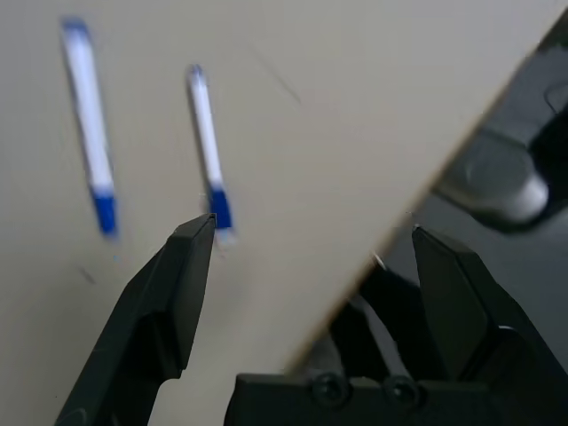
**Give me the depth of the point at 358,26. [cm] Tell me briefly.**
Depth: 22.5 centimetres.

**How far back from the lens is the point at 268,79? [cm] Tell me briefly.**
Maybe 22.9 centimetres.

**The point at 46,238 is less than 40 centimetres from camera, true? (yes/no)**
yes

**how far away is the point at 358,26 from the point at 46,238
[cm] Tell me briefly.**
roughly 25.9 centimetres

